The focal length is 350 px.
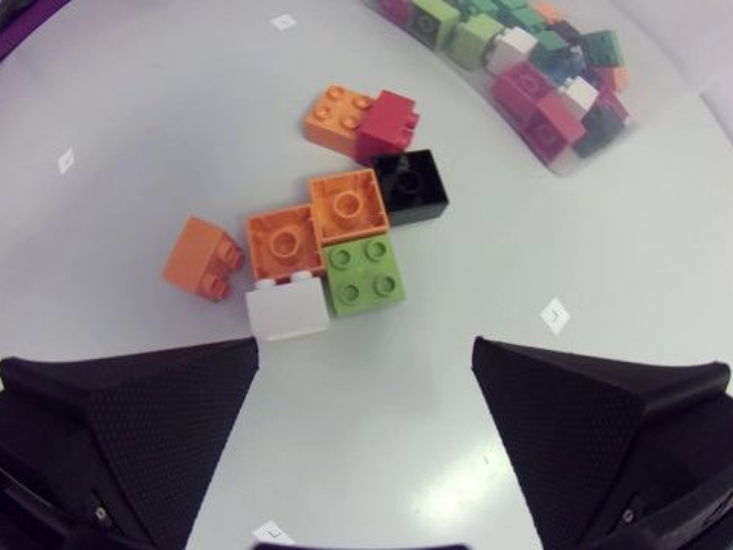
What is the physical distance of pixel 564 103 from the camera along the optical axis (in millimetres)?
148

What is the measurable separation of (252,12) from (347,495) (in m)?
0.342

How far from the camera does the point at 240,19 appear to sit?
0.697 feet

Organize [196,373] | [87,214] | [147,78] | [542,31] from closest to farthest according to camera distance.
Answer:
[196,373] → [542,31] → [87,214] → [147,78]

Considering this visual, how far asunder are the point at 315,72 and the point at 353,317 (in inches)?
6.31

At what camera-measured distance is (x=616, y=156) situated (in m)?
0.207

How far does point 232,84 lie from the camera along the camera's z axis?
19.5 cm

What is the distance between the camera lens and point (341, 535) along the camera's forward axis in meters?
0.142

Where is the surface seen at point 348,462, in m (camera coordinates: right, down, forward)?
(-0.009, 0.092, 0.152)

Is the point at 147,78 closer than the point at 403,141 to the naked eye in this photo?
No

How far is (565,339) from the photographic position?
0.567 feet

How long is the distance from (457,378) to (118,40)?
0.388m

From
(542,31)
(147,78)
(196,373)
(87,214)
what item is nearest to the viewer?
(196,373)

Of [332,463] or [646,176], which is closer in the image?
[332,463]

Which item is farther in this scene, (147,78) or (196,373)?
(147,78)

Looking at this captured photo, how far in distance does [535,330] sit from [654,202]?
165mm

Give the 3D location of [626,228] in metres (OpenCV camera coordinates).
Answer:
(0.183, -0.030, 0.193)

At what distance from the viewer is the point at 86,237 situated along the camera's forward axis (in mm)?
165

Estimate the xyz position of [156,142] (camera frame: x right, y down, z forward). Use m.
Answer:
(-0.136, -0.083, 0.182)

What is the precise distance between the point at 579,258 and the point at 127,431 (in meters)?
0.223

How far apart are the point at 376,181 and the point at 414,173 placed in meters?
0.020

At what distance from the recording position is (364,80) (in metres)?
0.202

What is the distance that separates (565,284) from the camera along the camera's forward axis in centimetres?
18.0
